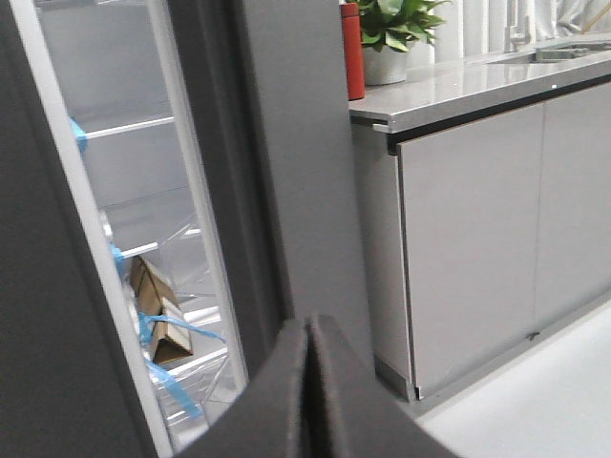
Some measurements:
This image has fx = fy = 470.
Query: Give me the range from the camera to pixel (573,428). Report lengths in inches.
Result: 49.4
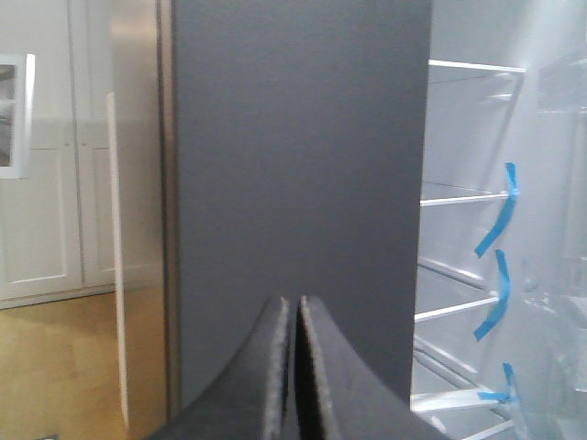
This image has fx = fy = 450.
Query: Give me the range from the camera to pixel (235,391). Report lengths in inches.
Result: 2.6
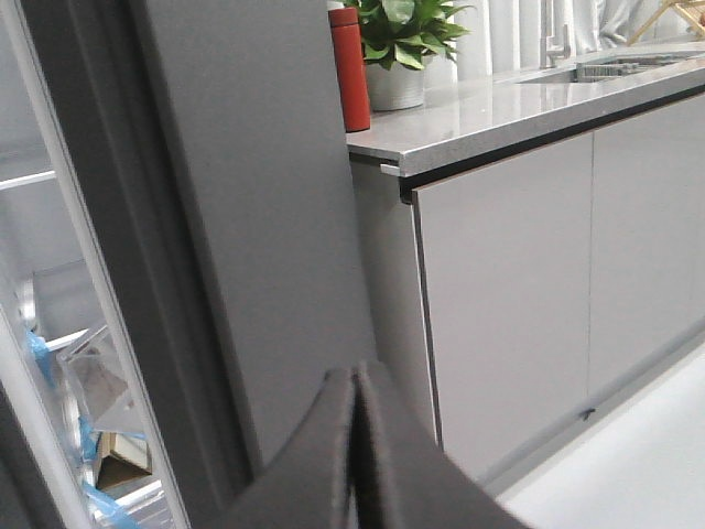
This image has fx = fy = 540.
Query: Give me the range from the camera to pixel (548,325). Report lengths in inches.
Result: 50.7
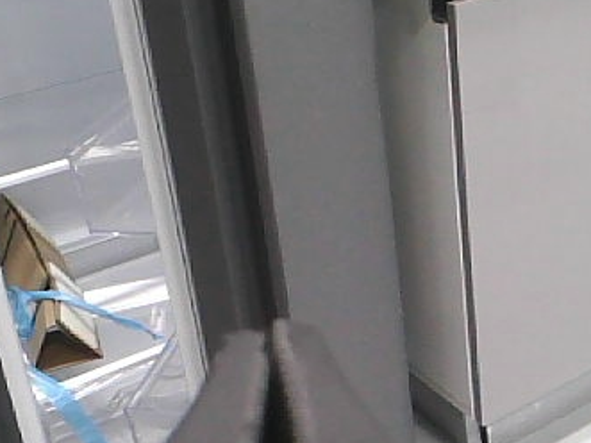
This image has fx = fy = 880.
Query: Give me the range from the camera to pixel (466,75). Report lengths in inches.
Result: 47.2
